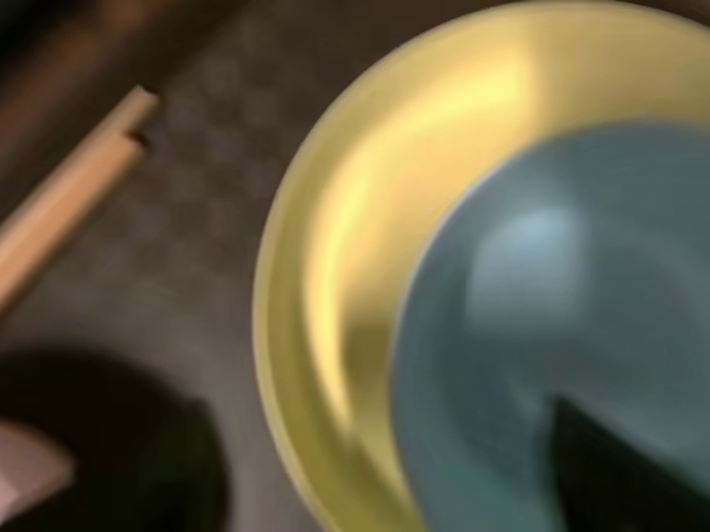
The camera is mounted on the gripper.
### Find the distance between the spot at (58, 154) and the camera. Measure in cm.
About 16.0 centimeters.

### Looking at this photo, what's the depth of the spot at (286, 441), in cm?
About 13.1 centimeters.

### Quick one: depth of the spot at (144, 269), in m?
About 0.157 meters.

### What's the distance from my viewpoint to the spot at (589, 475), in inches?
About 2.8 inches.

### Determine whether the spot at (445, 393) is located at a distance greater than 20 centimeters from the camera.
No.

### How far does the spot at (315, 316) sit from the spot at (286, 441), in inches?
About 1.5 inches.

